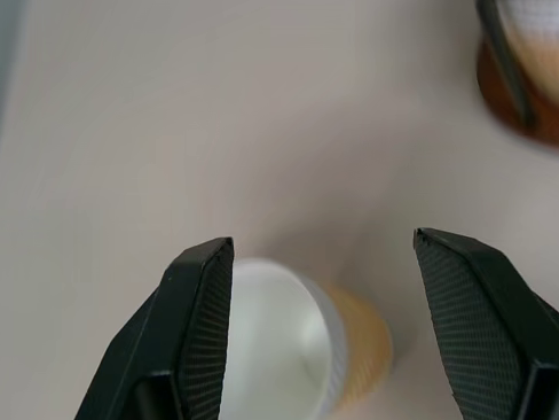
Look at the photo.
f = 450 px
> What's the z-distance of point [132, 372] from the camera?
About 62 millimetres.
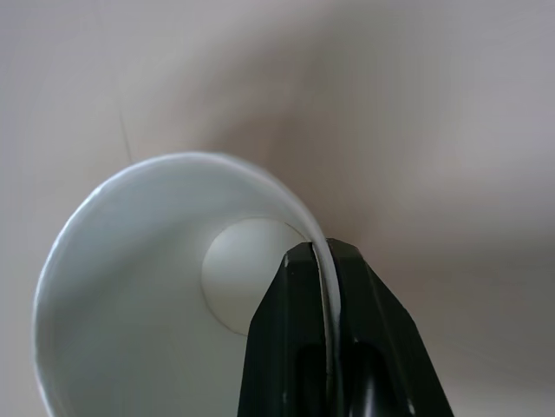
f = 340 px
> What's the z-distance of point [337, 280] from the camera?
About 71 millimetres.
